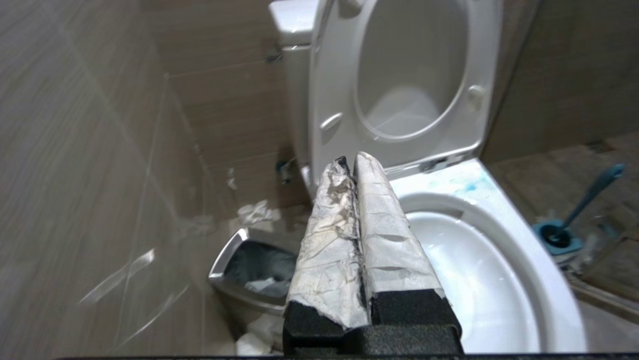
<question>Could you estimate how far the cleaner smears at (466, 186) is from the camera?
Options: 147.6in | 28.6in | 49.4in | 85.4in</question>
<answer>28.6in</answer>
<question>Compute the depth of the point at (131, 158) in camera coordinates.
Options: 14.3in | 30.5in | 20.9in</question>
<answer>20.9in</answer>
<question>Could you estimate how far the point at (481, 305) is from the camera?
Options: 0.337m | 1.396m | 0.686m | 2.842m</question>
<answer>0.686m</answer>
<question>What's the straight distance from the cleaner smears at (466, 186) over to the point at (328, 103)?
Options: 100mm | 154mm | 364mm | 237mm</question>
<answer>364mm</answer>
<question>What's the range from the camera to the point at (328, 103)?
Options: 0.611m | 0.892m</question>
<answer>0.611m</answer>
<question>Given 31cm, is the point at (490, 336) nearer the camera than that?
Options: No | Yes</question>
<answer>No</answer>
